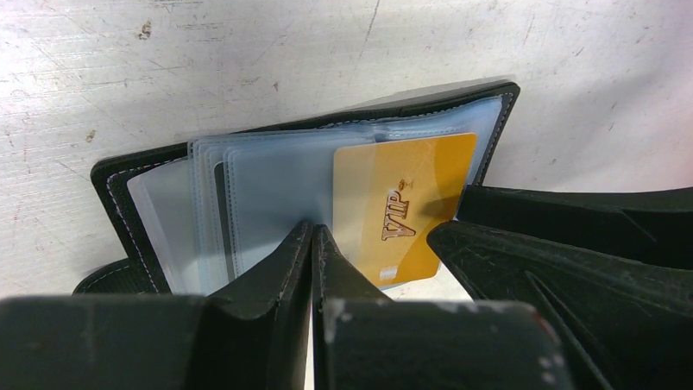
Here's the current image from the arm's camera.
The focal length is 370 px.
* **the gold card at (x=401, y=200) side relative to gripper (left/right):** Right.
